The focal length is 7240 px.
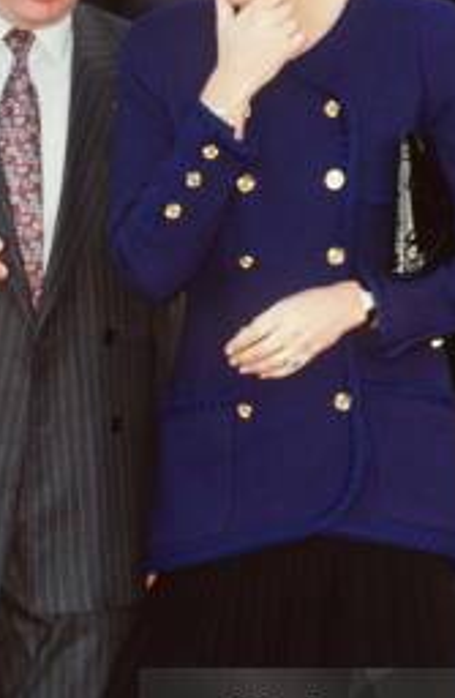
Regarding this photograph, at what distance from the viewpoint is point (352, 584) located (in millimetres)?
9394

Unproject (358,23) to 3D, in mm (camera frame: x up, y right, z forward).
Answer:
(420, 169, 9336)

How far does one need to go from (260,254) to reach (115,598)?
0.82 m

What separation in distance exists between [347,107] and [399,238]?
182 millimetres

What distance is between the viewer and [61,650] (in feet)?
32.8

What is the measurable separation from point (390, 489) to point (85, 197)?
61 centimetres

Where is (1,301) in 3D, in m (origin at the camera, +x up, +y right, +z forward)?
(0.06, -0.30, 9.71)

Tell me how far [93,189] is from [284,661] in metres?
0.73

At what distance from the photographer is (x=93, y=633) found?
996cm

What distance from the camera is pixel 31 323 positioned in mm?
9707

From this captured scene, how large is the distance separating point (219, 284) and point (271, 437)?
0.21 metres

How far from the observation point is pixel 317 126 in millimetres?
9248

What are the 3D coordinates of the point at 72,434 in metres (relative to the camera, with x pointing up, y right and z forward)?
(-0.12, -0.21, 9.81)

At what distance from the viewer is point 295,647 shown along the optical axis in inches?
369

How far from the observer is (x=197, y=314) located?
30.9ft

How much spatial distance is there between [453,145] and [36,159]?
66cm

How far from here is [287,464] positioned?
9358 mm

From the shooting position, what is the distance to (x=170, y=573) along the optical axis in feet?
31.5
